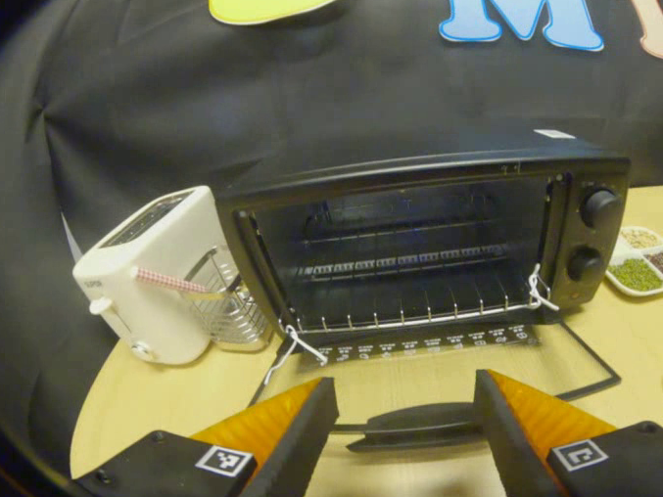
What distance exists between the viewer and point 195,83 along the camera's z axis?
0.463m

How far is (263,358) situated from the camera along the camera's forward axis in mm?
333

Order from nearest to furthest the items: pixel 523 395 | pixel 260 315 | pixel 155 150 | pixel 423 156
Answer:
pixel 523 395
pixel 423 156
pixel 260 315
pixel 155 150

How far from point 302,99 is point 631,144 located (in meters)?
0.683

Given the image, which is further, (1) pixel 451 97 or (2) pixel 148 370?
(1) pixel 451 97

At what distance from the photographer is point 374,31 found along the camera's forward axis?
39.6 centimetres

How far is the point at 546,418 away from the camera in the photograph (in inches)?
3.01

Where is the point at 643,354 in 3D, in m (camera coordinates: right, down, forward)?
(0.282, 0.120, 0.164)

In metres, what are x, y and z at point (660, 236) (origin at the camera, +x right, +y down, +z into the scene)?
(0.515, -0.020, 0.289)

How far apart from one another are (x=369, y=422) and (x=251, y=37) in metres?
0.625

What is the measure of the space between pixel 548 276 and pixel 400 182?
0.172 metres

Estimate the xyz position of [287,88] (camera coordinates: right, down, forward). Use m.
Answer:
(-0.088, -0.303, 0.466)

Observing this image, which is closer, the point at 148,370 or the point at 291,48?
the point at 148,370

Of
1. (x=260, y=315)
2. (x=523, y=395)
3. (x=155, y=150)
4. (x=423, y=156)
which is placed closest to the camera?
(x=523, y=395)

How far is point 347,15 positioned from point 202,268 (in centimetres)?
49.0

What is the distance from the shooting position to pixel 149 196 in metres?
0.601

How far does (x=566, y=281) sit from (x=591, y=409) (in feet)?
0.459

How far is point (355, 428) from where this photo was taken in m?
0.216

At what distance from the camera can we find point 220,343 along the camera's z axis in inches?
13.86

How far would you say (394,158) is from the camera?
8.83 inches

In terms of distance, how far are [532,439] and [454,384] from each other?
18.2 cm

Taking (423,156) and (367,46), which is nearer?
(423,156)

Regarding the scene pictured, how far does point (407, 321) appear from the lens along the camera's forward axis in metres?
0.270
